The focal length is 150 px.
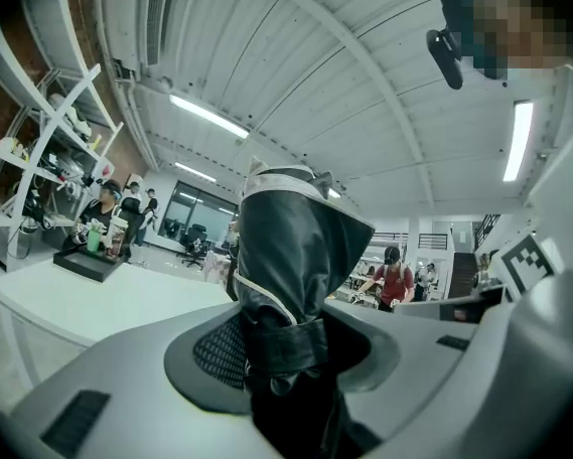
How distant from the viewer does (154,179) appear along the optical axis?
3.572m

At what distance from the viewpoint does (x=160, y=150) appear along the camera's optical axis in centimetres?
314.3

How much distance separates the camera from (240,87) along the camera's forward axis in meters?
1.456

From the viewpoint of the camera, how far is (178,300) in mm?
489

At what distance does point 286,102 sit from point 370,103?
3.380ft

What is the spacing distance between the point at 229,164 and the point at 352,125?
3050 millimetres

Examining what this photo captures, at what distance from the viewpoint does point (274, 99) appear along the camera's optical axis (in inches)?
63.12

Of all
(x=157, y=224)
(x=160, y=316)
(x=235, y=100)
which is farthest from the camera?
(x=157, y=224)

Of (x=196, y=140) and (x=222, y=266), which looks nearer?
(x=222, y=266)

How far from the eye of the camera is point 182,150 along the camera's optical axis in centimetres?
310.1

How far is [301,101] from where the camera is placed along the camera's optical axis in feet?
5.126

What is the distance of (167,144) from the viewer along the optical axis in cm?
285.7

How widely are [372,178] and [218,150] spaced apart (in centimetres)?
336.4

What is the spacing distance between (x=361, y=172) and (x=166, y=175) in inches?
204.46

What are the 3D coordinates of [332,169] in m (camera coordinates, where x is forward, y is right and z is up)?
(2.835, 0.925, 1.183)

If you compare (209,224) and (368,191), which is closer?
(368,191)

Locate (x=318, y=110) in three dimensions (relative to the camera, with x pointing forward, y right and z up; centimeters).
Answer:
(164.1, 43.4, 153.8)
